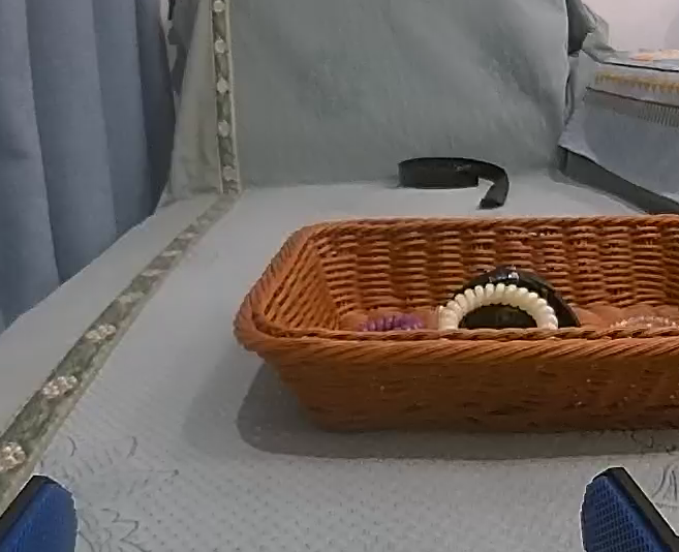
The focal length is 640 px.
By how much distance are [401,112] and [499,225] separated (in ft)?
2.575

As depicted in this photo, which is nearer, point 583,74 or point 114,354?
point 114,354

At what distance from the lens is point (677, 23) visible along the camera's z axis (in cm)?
128.8

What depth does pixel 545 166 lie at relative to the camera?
1144 millimetres

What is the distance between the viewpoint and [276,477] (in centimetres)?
26.9

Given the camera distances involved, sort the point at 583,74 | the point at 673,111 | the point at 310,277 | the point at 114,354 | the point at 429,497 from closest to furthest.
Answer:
the point at 429,497 < the point at 310,277 < the point at 114,354 < the point at 673,111 < the point at 583,74

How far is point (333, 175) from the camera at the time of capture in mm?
1154

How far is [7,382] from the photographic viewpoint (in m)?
0.390

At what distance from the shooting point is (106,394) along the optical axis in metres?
0.358

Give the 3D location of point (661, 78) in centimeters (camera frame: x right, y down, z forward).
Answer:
(48.2, -30.0, 83.3)

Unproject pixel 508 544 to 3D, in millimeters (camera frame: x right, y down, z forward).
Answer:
(63, 98, 214)

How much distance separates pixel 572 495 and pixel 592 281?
19.8cm

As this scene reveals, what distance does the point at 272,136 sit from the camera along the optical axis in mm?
1156

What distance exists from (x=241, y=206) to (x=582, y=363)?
788mm

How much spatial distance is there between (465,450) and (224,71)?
3.384 feet

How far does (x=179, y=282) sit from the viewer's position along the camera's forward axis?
1.837 ft

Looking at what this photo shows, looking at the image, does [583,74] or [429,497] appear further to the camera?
[583,74]

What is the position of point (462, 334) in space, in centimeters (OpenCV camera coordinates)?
(4.9, 2.3, 25.2)

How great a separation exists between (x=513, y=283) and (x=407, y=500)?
12.1cm

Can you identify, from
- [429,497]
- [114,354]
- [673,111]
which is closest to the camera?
[429,497]

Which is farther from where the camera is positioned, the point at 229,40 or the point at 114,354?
the point at 229,40

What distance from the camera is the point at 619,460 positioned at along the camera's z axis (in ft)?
0.832

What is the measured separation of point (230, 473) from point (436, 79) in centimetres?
101.3
